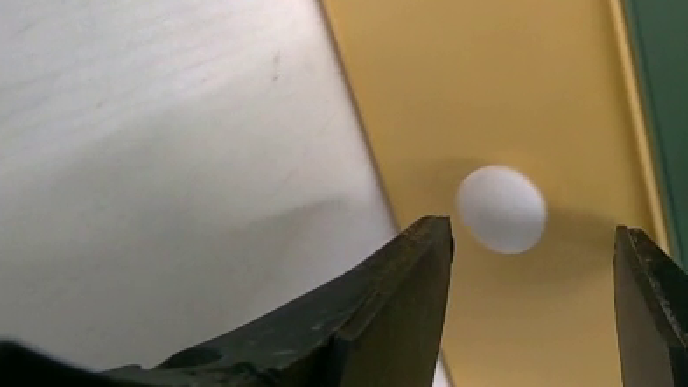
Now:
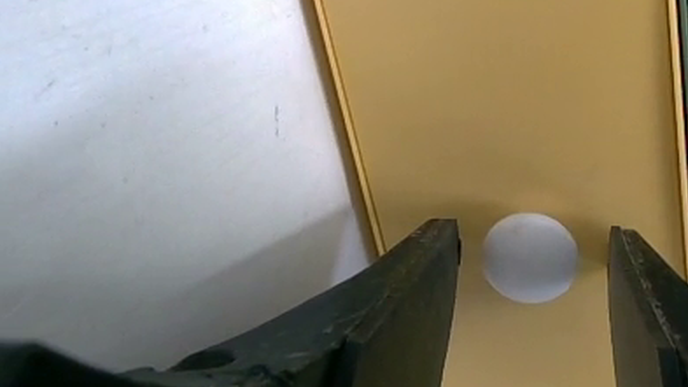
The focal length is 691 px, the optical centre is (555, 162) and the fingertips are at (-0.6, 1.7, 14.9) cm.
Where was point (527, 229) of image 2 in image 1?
[499, 181]
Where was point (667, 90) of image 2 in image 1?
[615, 58]
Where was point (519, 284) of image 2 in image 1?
[495, 234]
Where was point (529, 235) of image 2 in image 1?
[501, 187]
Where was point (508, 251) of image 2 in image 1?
[483, 201]
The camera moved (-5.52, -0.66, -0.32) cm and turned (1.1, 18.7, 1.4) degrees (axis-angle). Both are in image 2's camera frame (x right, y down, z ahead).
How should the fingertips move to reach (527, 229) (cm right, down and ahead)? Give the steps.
Match in image 1: (499, 181)
Lens distortion: small
Without the rotation = (499, 181) rotated by (-1.1, -18.7, -1.4) degrees = (258, 201)
Parallax in x = 258 - 527 = -269 px
Pixels from centre = 258 - 555 = -297 px
Depth = (focal length × move right - pixels from centre × move ahead) / parallax = (691 × (-5.52) - (-297) × (-0.32)) / (-269) = (-3814.32 - 95.04) / (-269) = -3909.36 / (-269) = 14.5 cm
Right of the camera = (x - centre x) × depth / focal length = (527 - 555) × 14.5 / 691 = -0.6 cm
Down from the camera = (y - centre y) × depth / focal length = (229 - 162) × 14.5 / 691 = 1.4 cm
From the fingertips = (right, down, depth) - fingertips = (-0.6, 1.4, 14.5) - (-0.6, 1.7, 14.9) = (0.0, -0.3, -0.4) cm
Between the fingers? yes
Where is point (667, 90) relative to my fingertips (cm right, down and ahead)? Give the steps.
Match in image 1: (615, 58)
Lens distortion: small
Without the rotation = (615, 58) rotated by (-1.1, -18.7, -1.4) degrees = (384, 70)
Parallax in x = 384 - 667 = -283 px
Pixels from centre = 384 - 555 = -171 px
Depth = (focal length × move right - pixels from centre × move ahead) / parallax = (691 × (-5.52) - (-171) × (-0.32)) / (-283) = (-3814.32 - 54.72) / (-283) = -3869.04 / (-283) = 13.7 cm
Right of the camera = (x - centre x) × depth / focal length = (667 - 555) × 13.7 / 691 = 2.2 cm
Down from the camera = (y - centre y) × depth / focal length = (90 - 162) × 13.7 / 691 = -1.4 cm
From the fingertips = (right, down, depth) - fingertips = (2.2, -1.4, 13.7) - (-0.6, 1.7, 14.9) = (2.8, -3.1, -1.2) cm
Between the fingers? no
